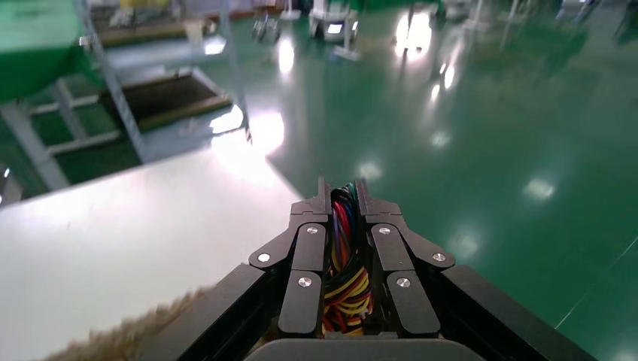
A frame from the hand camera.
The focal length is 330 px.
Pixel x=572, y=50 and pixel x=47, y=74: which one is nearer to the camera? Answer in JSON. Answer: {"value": "pixel x=47, y=74"}
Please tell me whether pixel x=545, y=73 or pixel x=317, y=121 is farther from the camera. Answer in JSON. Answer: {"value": "pixel x=545, y=73"}
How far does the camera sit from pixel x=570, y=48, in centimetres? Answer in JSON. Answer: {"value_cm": 378}
